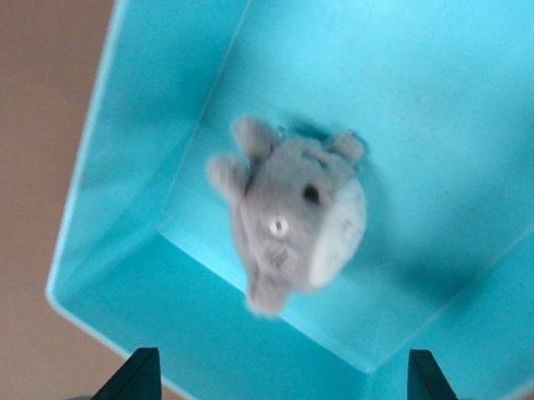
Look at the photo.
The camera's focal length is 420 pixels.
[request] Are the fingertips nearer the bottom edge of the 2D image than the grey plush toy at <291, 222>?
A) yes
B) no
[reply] A
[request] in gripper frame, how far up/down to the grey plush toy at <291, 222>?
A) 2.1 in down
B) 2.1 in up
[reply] B
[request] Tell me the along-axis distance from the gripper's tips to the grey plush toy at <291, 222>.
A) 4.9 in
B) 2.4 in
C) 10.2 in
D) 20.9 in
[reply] B
